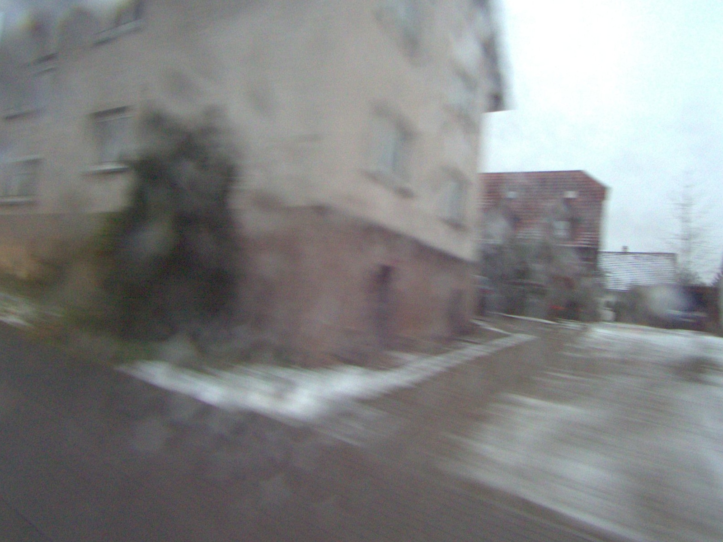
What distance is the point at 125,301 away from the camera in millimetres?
5897

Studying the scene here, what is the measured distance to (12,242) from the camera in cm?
1217

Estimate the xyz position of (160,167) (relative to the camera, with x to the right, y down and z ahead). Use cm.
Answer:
(-247, -122, 571)

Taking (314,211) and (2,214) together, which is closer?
(314,211)

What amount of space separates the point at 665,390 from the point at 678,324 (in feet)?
63.1

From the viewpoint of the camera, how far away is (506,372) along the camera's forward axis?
7.85 metres

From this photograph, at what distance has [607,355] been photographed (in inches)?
433

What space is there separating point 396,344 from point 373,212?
2.80 m

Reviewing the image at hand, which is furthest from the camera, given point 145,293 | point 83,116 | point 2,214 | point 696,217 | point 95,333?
point 696,217

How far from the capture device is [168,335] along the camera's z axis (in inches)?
242

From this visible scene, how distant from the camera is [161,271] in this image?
583cm

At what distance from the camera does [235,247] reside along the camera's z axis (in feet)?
21.2

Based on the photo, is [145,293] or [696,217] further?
[696,217]

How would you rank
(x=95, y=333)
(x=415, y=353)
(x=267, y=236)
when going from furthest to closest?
1. (x=415, y=353)
2. (x=267, y=236)
3. (x=95, y=333)

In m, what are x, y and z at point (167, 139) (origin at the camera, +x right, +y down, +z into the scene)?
(-2.45, -1.60, 5.87)

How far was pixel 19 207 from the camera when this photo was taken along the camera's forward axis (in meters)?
12.3

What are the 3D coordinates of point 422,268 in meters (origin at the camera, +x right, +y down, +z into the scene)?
(1.45, -0.07, 10.45)

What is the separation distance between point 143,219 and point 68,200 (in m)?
6.86

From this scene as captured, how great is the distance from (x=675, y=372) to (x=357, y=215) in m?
7.29

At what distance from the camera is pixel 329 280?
23.6 feet

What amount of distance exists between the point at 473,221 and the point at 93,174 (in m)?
10.3

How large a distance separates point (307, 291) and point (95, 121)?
777cm

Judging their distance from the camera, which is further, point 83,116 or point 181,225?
point 83,116
